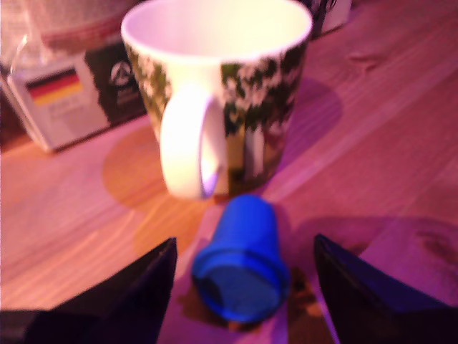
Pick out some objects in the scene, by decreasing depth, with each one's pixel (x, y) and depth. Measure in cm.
- white floral mug: [218, 81], 12.0 cm
- blue plastic cup: [242, 276], 10.7 cm

